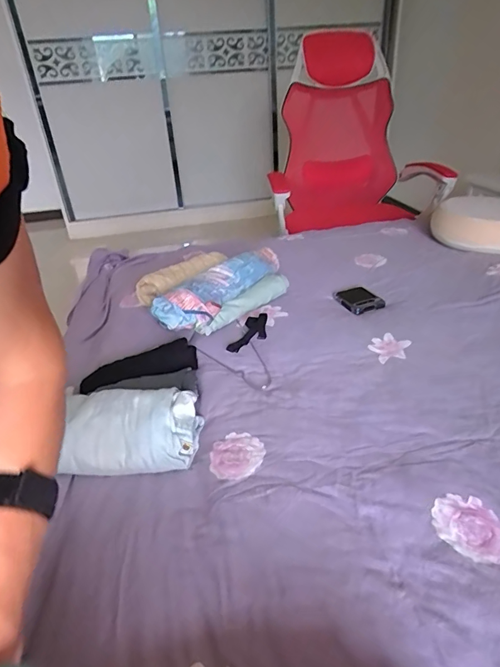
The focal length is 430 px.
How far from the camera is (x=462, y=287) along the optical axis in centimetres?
92.7

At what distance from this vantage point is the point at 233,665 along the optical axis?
1.277ft

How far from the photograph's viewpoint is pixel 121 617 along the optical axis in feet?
1.41

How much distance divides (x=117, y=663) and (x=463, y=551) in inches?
14.31

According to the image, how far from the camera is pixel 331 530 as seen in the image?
0.49 metres

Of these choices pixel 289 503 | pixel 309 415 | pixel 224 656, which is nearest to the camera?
pixel 224 656

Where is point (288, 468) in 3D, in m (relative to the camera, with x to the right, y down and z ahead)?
(0.051, 0.178, 0.567)

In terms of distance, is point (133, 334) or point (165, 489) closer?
point (165, 489)

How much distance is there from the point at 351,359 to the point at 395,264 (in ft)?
1.37

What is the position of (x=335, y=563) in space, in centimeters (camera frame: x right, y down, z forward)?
(9.1, 24.4, 45.5)

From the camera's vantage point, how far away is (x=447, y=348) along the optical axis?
0.78 metres

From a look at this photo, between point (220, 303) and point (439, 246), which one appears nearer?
point (220, 303)

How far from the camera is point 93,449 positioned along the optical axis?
58.4 cm

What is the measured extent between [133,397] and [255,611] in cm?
31.9

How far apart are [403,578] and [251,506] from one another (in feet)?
0.59

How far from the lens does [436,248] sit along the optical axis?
1162 mm

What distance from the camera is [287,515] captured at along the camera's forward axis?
1.656ft

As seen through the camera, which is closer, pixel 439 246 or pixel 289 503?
pixel 289 503

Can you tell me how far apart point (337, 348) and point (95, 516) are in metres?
0.47

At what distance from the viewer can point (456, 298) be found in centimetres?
89.5

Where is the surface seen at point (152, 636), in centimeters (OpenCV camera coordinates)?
(-9.4, 29.2, 41.3)

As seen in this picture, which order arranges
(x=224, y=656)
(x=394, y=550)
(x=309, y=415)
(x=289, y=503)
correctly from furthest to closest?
(x=309, y=415)
(x=289, y=503)
(x=394, y=550)
(x=224, y=656)

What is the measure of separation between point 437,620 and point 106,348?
2.741ft
